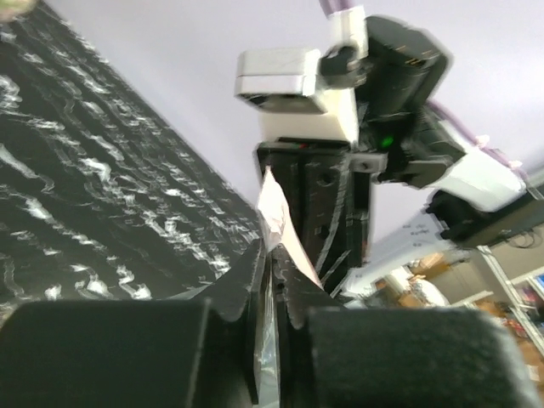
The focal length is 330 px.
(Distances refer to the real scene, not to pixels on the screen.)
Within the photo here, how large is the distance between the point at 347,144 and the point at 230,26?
587mm

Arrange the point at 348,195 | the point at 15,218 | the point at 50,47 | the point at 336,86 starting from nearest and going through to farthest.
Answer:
the point at 336,86 < the point at 348,195 < the point at 15,218 < the point at 50,47

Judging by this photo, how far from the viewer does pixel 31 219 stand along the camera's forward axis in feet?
1.194

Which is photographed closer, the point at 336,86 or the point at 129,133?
the point at 336,86

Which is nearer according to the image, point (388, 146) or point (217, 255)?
point (388, 146)

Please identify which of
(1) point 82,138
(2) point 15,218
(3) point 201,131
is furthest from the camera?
(3) point 201,131

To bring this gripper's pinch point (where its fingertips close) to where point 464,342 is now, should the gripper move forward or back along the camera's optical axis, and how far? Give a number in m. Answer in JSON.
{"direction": "back", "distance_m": 0.117}

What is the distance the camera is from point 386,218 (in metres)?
0.934

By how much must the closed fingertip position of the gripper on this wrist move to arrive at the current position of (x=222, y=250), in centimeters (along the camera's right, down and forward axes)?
(-9.4, 6.2, 47.3)

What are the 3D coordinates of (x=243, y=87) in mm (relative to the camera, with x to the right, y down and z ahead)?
(-15, -60, 165)

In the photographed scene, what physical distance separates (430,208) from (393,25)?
0.355 meters

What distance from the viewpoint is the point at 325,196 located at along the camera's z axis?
0.630ft

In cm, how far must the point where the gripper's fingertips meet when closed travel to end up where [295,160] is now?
6.6

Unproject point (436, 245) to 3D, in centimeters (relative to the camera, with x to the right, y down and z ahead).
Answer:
(25.1, 5.9, 50.6)

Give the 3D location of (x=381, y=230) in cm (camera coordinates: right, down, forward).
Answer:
(31.3, 6.9, 96.0)

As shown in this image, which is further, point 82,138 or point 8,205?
point 82,138

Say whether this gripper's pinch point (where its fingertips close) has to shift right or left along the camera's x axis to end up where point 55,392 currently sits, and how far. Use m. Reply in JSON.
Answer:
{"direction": "left", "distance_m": 0.017}

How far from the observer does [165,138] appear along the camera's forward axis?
2.206 ft

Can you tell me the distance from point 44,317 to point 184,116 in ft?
2.600

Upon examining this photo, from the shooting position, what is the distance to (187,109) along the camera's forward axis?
761mm

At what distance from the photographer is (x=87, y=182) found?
0.454 metres

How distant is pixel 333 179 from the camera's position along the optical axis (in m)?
0.186

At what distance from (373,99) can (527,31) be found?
64.1 centimetres

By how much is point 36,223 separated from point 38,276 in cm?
6.3

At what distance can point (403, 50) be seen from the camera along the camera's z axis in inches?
8.27

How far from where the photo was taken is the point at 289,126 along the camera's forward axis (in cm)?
20.1

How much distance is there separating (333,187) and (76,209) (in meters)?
0.364
